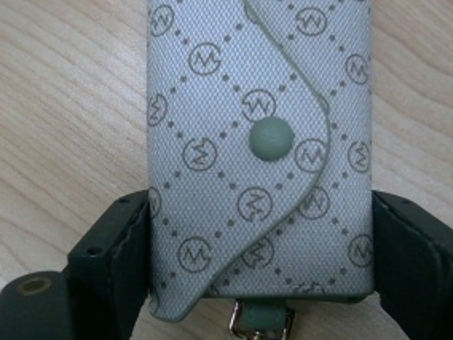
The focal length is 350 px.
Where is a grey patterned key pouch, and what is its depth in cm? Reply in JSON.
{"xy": [260, 150], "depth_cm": 7.3}
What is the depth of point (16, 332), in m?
0.053
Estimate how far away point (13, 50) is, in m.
0.113
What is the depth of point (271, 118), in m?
0.074
